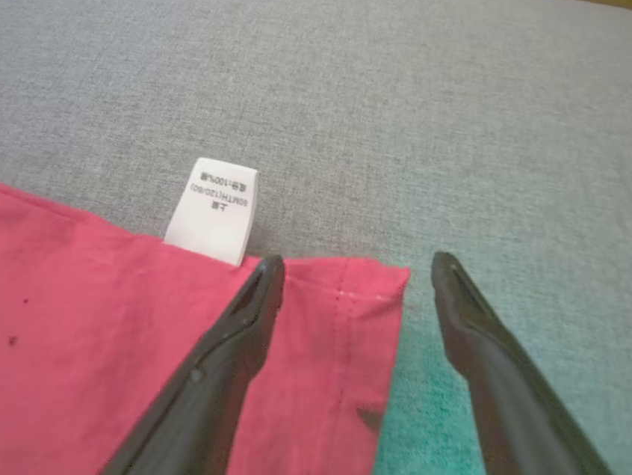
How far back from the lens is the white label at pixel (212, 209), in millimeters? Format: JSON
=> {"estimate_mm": 123}
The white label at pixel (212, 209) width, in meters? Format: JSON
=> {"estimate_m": 0.026}
